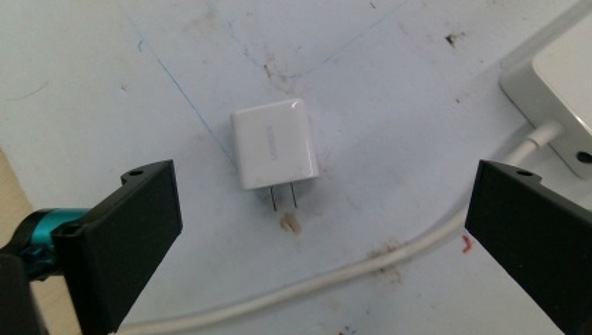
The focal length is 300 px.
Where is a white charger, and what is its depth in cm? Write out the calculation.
Pixel: (277, 155)
Edge pixels: (238, 164), (312, 149)
Size in pixels = √((312 − 238)² + (164 − 149)²) = 76 px
Physical size ≈ 4.4 cm
Distance = focal length × physical size ÷ size in pixels = 300 × 4.4 ÷ 76 = 17.4 cm
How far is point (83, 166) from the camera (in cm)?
21.2
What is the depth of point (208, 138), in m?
0.209
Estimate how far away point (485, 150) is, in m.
0.198
